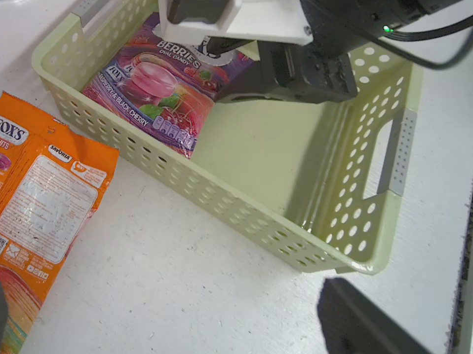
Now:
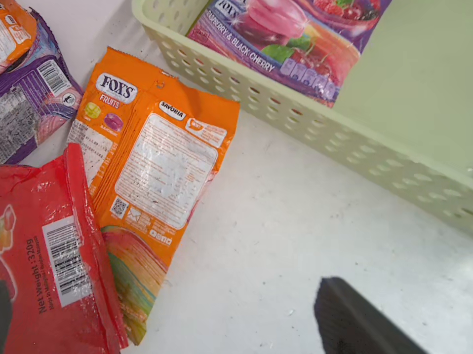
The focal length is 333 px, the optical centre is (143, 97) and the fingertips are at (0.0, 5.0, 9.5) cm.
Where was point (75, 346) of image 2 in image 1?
out of view
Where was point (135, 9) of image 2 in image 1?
[33, 61]
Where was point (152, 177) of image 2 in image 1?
[34, 215]
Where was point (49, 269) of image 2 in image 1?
out of view
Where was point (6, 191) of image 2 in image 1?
out of view
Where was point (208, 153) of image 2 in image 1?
[89, 193]
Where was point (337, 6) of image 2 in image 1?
[200, 78]
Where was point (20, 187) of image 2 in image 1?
out of view
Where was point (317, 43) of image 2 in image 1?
[184, 100]
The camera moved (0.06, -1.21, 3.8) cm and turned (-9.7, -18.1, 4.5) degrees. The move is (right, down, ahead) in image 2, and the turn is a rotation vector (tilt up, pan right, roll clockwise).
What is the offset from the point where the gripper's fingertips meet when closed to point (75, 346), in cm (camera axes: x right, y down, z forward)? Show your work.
Match in image 1: out of view, so can't triangulate
Depth: about 21.4 cm
Right of the camera: about -4.5 cm
Down from the camera: about 15.1 cm
Offset = (right, down, depth) - fingertips = (-4.5, 15.1, 21.4) - (0.0, 5.0, 9.5) = (-4.5, 10.1, 11.9) cm
Would the fingertips close on that exact spot? no
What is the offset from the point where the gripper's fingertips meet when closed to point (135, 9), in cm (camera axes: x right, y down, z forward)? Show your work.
Match in image 1: (33, 61)
Lens distortion: small
Corrected for the turn = (33, 61) rotated by (9.7, 18.1, -4.5) degrees = (136, 10)
Disparity in x = 136 - 135 = 1 px, too small to triangulate
Depth: about 24.1 cm
Right of the camera: about -0.6 cm
Down from the camera: about -6.0 cm
Offset = (right, down, depth) - fingertips = (-0.6, -6.0, 24.1) - (0.0, 5.0, 9.5) = (-0.6, -11.0, 14.6) cm
Would the fingertips close on that exact spot? no
